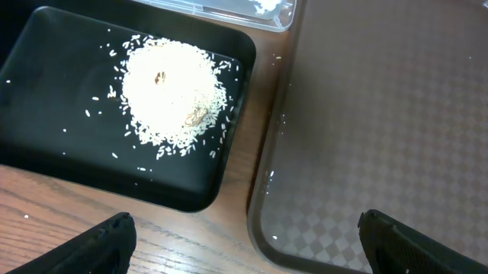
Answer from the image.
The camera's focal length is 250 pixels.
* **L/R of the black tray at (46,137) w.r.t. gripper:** Left
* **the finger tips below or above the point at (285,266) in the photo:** Above
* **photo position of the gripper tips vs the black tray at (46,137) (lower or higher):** Lower
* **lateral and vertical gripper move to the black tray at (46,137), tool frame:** Left 20.5 cm, down 3.8 cm
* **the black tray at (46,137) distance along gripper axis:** 15.4 cm
